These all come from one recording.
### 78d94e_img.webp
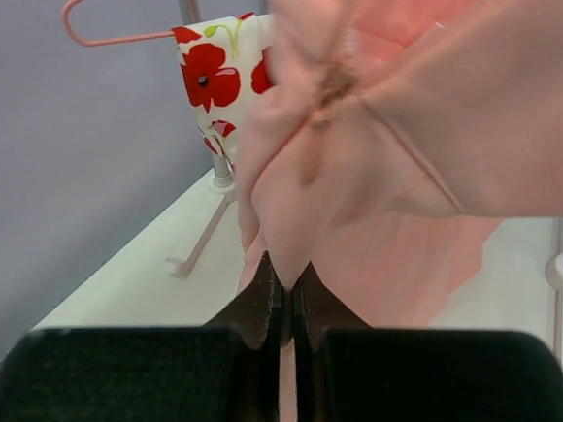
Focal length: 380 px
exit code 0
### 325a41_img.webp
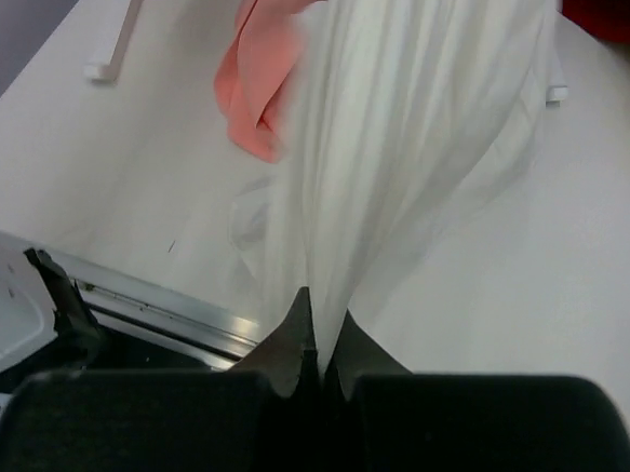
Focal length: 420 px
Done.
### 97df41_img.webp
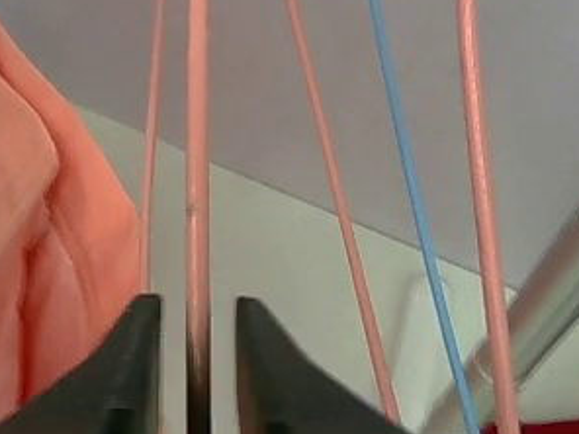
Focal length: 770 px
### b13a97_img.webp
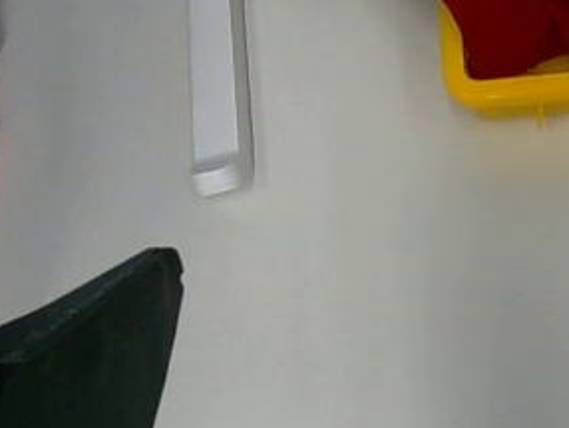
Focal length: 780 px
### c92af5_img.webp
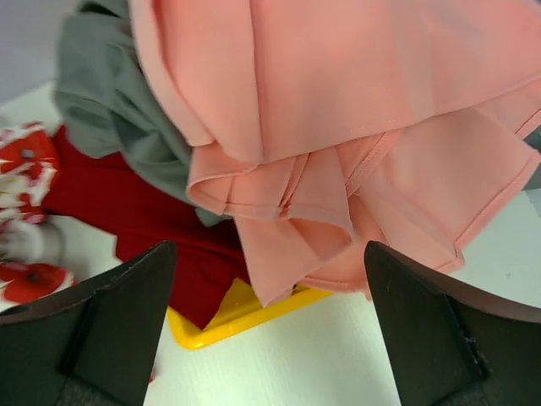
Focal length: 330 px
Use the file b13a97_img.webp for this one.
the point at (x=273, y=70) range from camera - 49.8 centimeters
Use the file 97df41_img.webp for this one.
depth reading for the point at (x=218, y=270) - 61.2 centimeters
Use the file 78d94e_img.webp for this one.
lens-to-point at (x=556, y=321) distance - 45.8 centimeters
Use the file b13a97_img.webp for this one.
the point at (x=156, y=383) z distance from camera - 14.4 centimeters
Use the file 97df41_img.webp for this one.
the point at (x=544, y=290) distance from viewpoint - 26.5 centimeters
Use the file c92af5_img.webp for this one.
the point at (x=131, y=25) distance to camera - 24.2 centimeters
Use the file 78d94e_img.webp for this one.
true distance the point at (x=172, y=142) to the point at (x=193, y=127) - 5.2 centimeters
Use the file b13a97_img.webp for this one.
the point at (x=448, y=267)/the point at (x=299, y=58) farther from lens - The point at (x=299, y=58)
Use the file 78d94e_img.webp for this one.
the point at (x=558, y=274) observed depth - 48.2 centimeters
